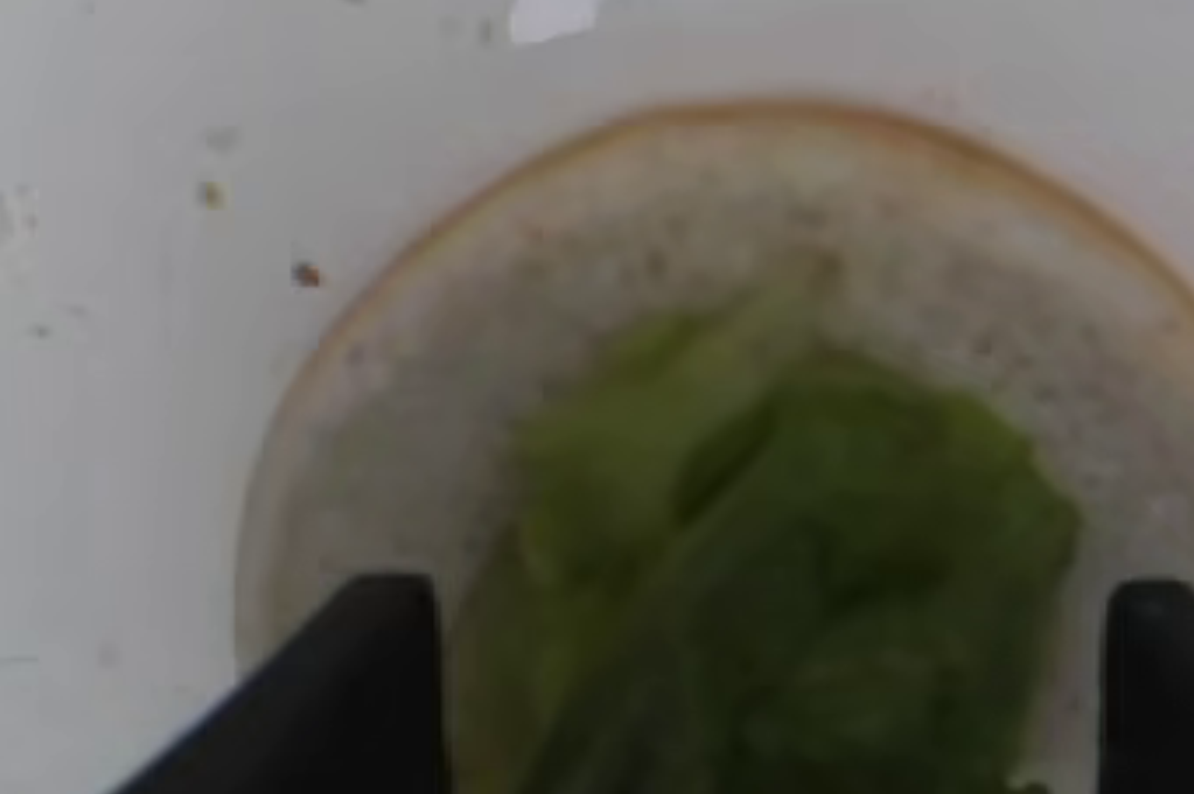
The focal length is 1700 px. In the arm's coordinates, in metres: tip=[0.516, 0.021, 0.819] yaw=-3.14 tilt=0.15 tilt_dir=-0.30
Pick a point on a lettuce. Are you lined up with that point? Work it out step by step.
Lettuce: at (747, 652)
Spot straight below the gripper: (791, 641)
Gap right in the image ≈ -0.004 m
Gap up in the image ≈ -0.001 m
Image right, in the arm's axes = (cos(yaw), sin(yaw)) = (cos(-3.14), sin(-3.14)) = (-1.000, -0.002)
Image up, in the arm's axes = (-sin(yaw), cos(yaw)) = (0.002, -1.000)
Move = gap right × image right + gap up × image up = -0.004 × (-1.000, -0.002) + (-0.001) × (0.002, -1.000) = (0.004, 0.001) m
Target = tip + move = (0.516, 0.021) + (0.004, 0.001) = (0.520, 0.022) m
Distance to move = √(0.004² + 0.001²) = 0.004 m
Lined up (within 0.02 m)? 0.004 < 0.02, so yes
